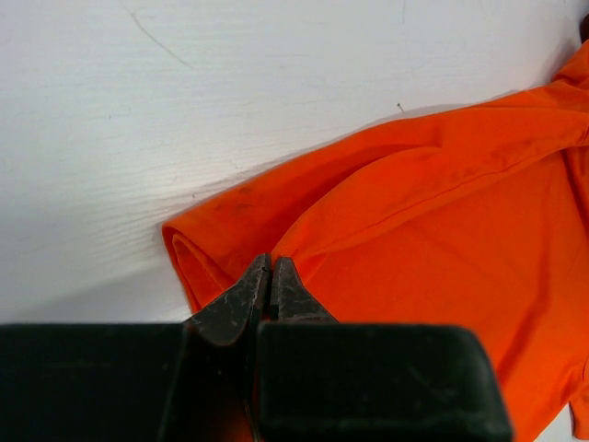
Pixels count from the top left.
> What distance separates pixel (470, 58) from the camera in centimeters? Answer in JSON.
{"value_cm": 34.9}
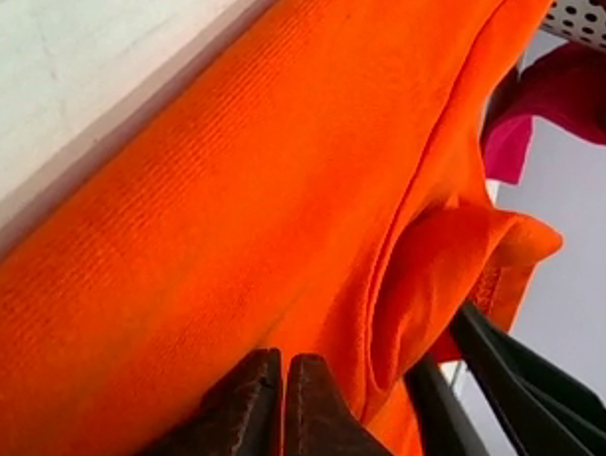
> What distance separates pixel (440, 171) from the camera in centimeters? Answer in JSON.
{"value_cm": 21.4}
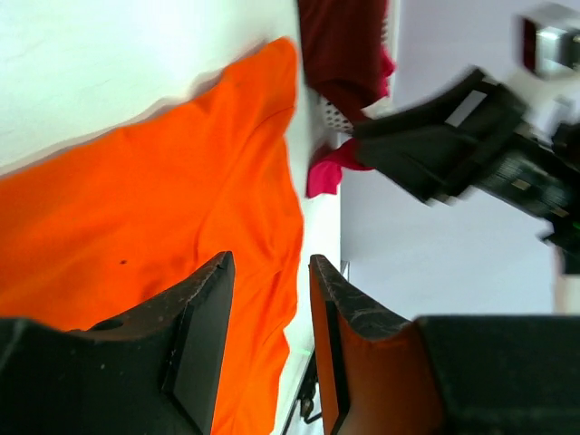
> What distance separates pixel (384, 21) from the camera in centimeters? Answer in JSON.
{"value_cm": 40.3}
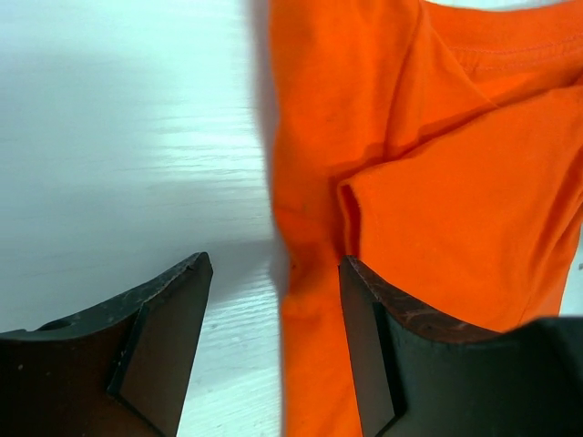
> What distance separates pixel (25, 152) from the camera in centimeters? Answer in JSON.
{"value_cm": 11.9}
